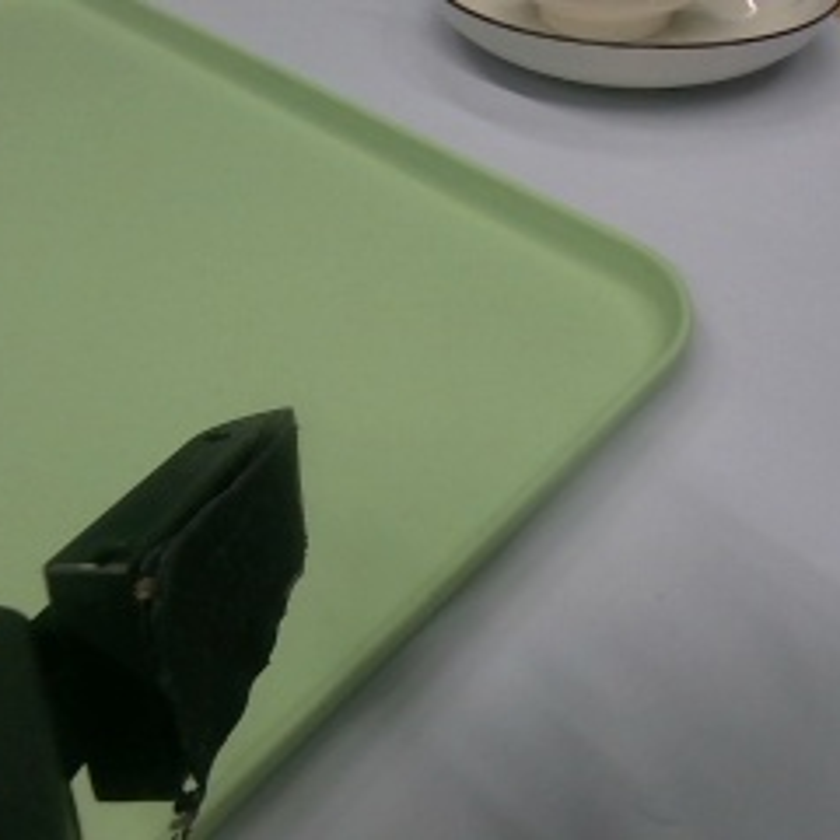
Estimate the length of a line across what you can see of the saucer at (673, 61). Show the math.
Physical size ≈ 12.4 cm
Opposite edges: (477, 43), (803, 43)
Apparent size = 803 - 477 = 326 px
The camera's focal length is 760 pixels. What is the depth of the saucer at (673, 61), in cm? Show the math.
Distance = focal length * physical size / apparent size = 760 * 12.4 / 326 = 28.9 cm
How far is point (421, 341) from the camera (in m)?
0.208
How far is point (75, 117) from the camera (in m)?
0.279
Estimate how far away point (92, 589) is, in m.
0.062
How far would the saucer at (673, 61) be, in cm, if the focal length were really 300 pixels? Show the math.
Distance = focal length * physical size / apparent size = 300 * 12.4 / 326 = 11.4 cm
